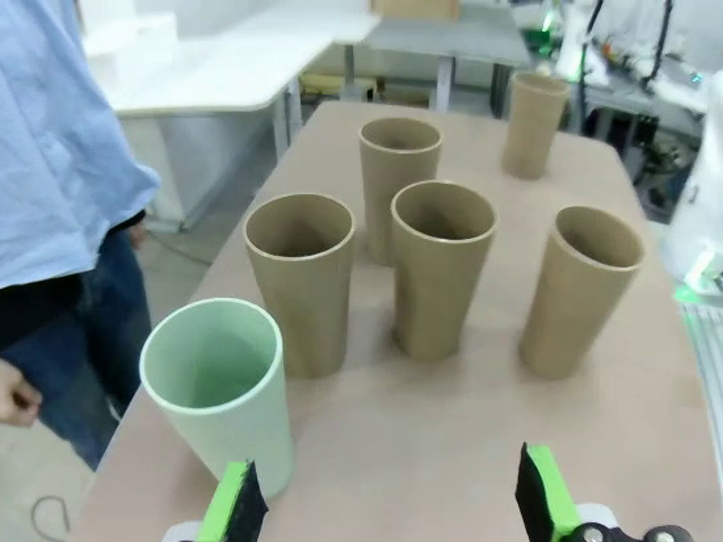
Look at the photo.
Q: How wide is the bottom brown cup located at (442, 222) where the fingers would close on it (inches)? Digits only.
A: 2.7
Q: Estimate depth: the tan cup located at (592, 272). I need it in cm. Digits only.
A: 33.0
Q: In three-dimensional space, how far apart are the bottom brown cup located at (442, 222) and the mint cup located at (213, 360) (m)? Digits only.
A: 0.238
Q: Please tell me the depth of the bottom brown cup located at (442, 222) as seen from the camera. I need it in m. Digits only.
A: 0.422
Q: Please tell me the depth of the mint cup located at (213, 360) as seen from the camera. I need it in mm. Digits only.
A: 323
